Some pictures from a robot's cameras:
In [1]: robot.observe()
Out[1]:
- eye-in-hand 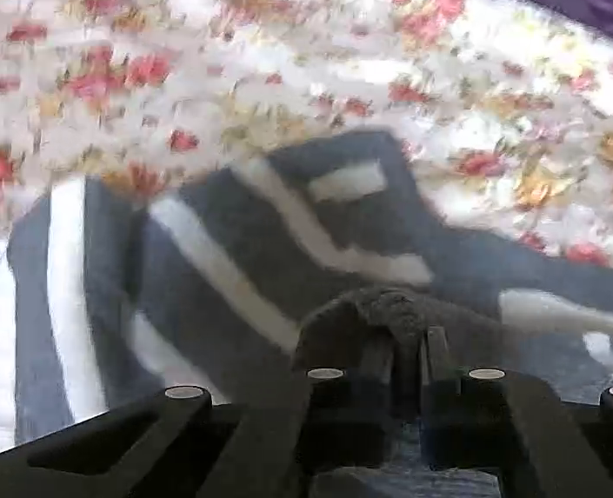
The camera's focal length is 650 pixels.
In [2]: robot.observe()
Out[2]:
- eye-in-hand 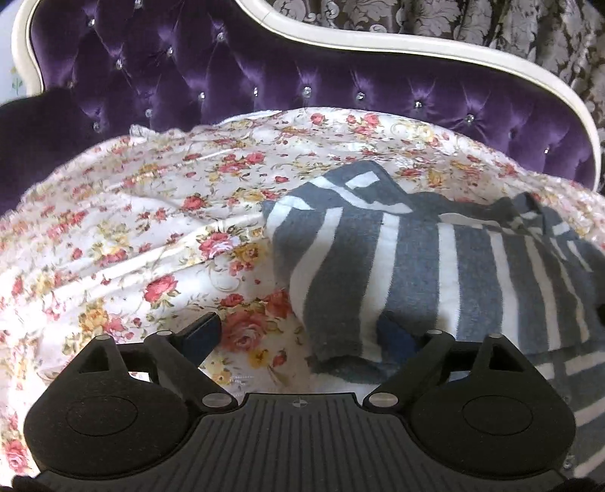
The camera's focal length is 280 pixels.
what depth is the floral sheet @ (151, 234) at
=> I'd say 0.215 m.
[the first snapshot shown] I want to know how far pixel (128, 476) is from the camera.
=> Roughly 0.075 m.
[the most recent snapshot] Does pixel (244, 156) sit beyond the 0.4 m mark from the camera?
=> No
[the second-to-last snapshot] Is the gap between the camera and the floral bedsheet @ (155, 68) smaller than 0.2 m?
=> No
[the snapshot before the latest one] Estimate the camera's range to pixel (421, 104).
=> It's 0.342 m away.
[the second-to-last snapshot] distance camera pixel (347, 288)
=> Around 0.241 m.
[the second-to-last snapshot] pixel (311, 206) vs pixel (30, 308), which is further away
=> Pixel (311, 206) lies farther out.
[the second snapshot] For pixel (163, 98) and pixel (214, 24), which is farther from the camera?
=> Pixel (163, 98) sits farther back.
